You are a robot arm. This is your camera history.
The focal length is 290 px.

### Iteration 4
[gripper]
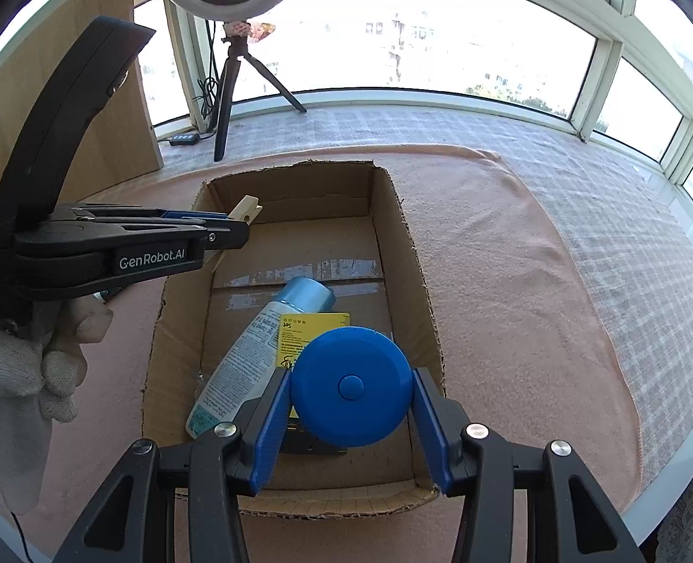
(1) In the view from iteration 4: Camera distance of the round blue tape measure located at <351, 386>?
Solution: Approximately 101 mm
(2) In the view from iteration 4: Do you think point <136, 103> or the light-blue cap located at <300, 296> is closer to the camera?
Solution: The light-blue cap located at <300, 296>

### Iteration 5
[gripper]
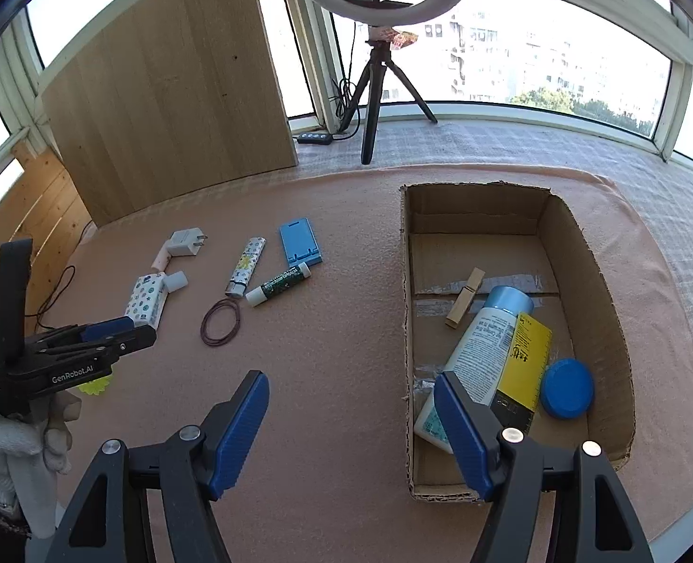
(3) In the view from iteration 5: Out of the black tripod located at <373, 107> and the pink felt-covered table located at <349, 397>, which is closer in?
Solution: The pink felt-covered table

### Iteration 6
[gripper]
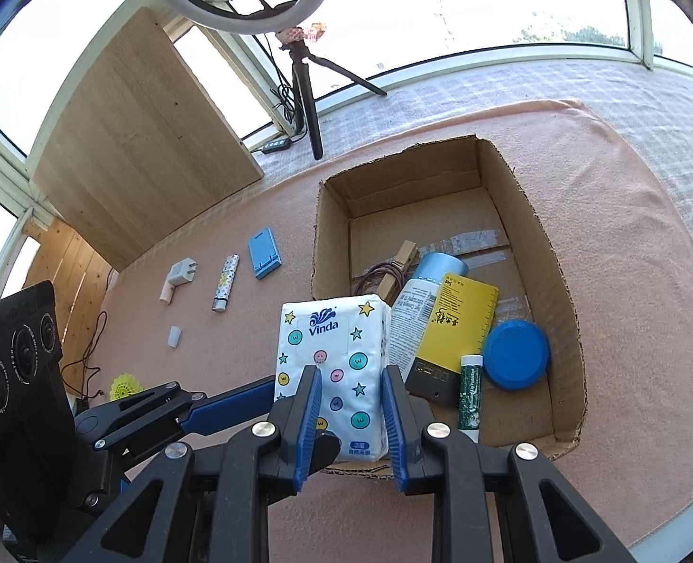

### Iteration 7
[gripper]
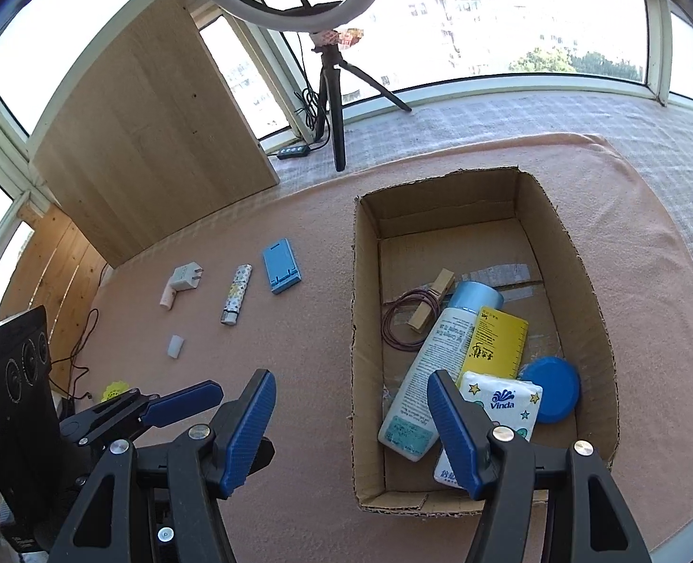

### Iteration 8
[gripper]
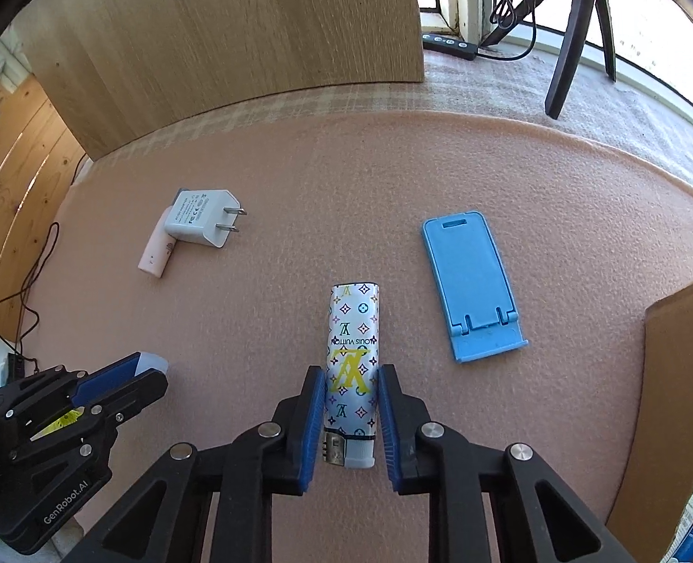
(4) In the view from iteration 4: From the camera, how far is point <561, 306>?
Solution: Approximately 238 mm
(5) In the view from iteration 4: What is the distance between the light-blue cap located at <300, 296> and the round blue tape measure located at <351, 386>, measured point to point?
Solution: Approximately 115 mm
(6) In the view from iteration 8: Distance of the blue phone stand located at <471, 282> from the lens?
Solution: Approximately 134 mm
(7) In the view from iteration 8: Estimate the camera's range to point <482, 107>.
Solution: Approximately 182 mm
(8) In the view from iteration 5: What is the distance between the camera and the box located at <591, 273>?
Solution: Approximately 186 mm
